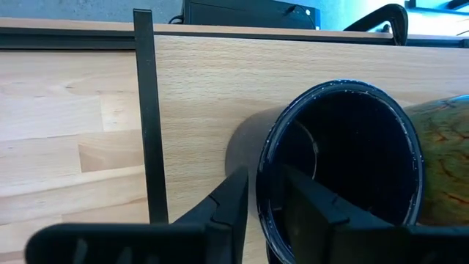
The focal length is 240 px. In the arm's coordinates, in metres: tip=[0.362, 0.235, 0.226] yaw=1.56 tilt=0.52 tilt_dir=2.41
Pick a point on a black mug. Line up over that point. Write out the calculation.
Black mug: at (341, 135)
Spot straight below the gripper: (213, 161)
Offset right in the image ≈ 0.078 m
Offset up in the image ≈ 0.019 m
Image right, in the arm's axes = (cos(yaw), sin(yaw)) = (cos(1.56), sin(1.56)) = (0.011, 1.000)
Image up, in the arm's axes = (-sin(yaw), cos(yaw)) = (-1.000, 0.011)
Move = offset right × image right + offset up × image up = 0.078 × (0.011, 1.000) + 0.019 × (-1.000, 0.011) = (-0.018, 0.078) m
New position = tip + move = (0.362, 0.235) + (-0.018, 0.078) = (0.344, 0.313) m
Length of the move = √((-0.018)² + 0.078²) = 0.080 m
Lined up to begin with (within 0.02 m)? 0.080 ≥ 0.02, so no
